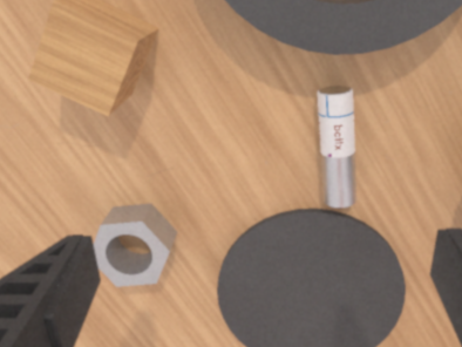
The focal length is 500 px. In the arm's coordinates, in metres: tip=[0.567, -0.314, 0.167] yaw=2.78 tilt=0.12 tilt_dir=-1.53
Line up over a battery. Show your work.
Battery: at (338, 145)
Going straight down, the gripper lands at: (273, 129)
Gap right in the image: about 0.026 m
Gap up in the image: about -0.002 m
Image right, in the arm's axes = (cos(yaw), sin(yaw)) = (cos(2.78), sin(2.78)) = (-0.935, 0.354)
Image up, in the arm's axes = (-sin(yaw), cos(yaw)) = (-0.354, -0.935)
Move = gap right * image right + gap up * image up = 0.026 * (-0.935, 0.354) + (-0.002) * (-0.354, -0.935) = (-0.024, 0.011) m
New position = tip + move = (0.567, -0.314) + (-0.024, 0.011) = (0.543, -0.303) m
Distance to move = sqrt((-0.024)^2 + 0.011^2) = 0.026 m
Lined up before the move (within 0.02 m)? 0.026 >= 0.02, so no
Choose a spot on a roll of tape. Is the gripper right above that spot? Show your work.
Roll of tape: at (388, 8)
Going straight down, the gripper lands at: (273, 129)
Gap right in the image: about 0.041 m
Gap up in the image: about 0.053 m
Image right, in the arm's axes = (cos(yaw), sin(yaw)) = (cos(2.78), sin(2.78)) = (-0.935, 0.354)
Image up, in the arm's axes = (-sin(yaw), cos(yaw)) = (-0.354, -0.935)
Move = gap right * image right + gap up * image up = 0.041 * (-0.935, 0.354) + 0.053 * (-0.354, -0.935) = (-0.057, -0.035) m
New position = tip + move = (0.567, -0.314) + (-0.057, -0.035) = (0.510, -0.349) m
Distance to move = sqrt((-0.057)^2 + (-0.035)^2) = 0.067 m
Lined up (within 0.02 m)? 0.067 >= 0.02, so no
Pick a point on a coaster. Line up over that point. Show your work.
Coaster: at (311, 288)
Going straight down, the gripper lands at: (273, 129)
Gap right in the image: about 0.017 m
Gap up in the image: about -0.079 m
Image right, in the arm's axes = (cos(yaw), sin(yaw)) = (cos(2.78), sin(2.78)) = (-0.935, 0.354)
Image up, in the arm's axes = (-sin(yaw), cos(yaw)) = (-0.354, -0.935)
Move = gap right * image right + gap up * image up = 0.017 * (-0.935, 0.354) + (-0.079) * (-0.354, -0.935) = (0.012, 0.080) m
New position = tip + move = (0.567, -0.314) + (0.012, 0.080) = (0.579, -0.234) m
Distance to move = sqrt(0.012^2 + 0.080^2) = 0.081 m
Lined up before the move (within 0.02 m)? 0.081 >= 0.02, so no
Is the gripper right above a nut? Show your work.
Nut: at (127, 260)
Going straight down, the gripper lands at: (273, 129)
Gap right in the image: about -0.068 m
Gap up in the image: about -0.062 m
Image right, in the arm's axes = (cos(yaw), sin(yaw)) = (cos(2.78), sin(2.78)) = (-0.935, 0.354)
Image up, in the arm's axes = (-sin(yaw), cos(yaw)) = (-0.354, -0.935)
Move = gap right * image right + gap up * image up = -0.068 * (-0.935, 0.354) + (-0.062) * (-0.354, -0.935) = (0.086, 0.034) m
New position = tip + move = (0.567, -0.314) + (0.086, 0.034) = (0.653, -0.280) m
Distance to move = sqrt(0.086^2 + 0.034^2) = 0.092 m
Lined up (within 0.02 m)? 0.092 >= 0.02, so no
